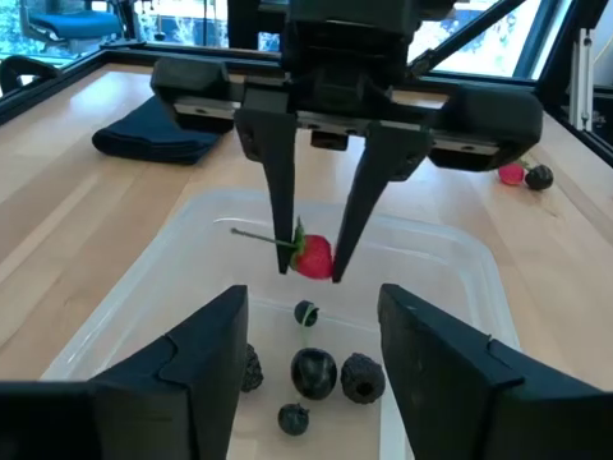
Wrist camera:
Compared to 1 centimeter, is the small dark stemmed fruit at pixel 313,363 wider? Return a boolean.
True

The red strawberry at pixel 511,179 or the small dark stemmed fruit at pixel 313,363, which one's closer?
The small dark stemmed fruit.

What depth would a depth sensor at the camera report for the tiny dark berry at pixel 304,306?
The camera is 26.6 centimeters from the tiny dark berry at pixel 304,306.

